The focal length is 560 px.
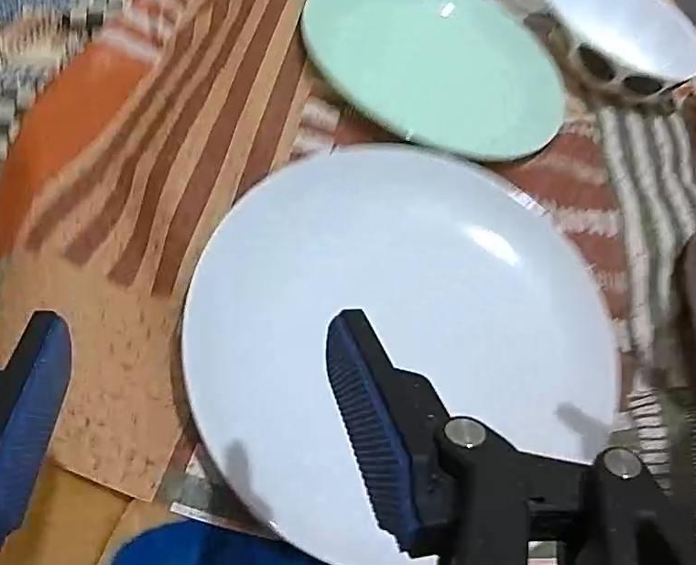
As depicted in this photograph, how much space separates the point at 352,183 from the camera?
0.849 feet

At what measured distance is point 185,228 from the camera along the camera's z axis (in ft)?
0.811

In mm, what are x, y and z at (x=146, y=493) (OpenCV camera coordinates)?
(-66, 77, 182)

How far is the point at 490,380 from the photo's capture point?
0.780 ft

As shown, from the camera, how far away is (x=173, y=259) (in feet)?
0.786

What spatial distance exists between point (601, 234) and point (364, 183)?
142 mm

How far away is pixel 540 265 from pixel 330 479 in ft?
0.471

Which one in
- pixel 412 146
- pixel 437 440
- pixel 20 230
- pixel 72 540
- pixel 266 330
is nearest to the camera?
pixel 437 440

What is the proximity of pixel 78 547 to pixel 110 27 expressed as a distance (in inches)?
13.20

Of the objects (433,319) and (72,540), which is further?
(433,319)

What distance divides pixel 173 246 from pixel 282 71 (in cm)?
12.9

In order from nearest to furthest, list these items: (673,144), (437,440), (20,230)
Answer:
1. (437,440)
2. (20,230)
3. (673,144)

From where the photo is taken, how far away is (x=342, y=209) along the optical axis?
253 millimetres

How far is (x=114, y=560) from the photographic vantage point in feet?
0.547

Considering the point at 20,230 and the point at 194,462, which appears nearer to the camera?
the point at 194,462

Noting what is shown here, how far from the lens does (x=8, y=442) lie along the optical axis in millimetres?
70

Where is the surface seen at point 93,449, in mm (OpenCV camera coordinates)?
(-88, 64, 185)

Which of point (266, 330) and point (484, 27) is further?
point (484, 27)

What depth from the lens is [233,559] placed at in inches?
7.05

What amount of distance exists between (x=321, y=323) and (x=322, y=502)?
2.92 inches

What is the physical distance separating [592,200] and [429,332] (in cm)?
14.2

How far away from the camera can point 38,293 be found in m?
0.218

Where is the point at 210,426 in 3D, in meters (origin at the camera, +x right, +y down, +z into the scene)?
(-0.045, 0.051, 0.187)
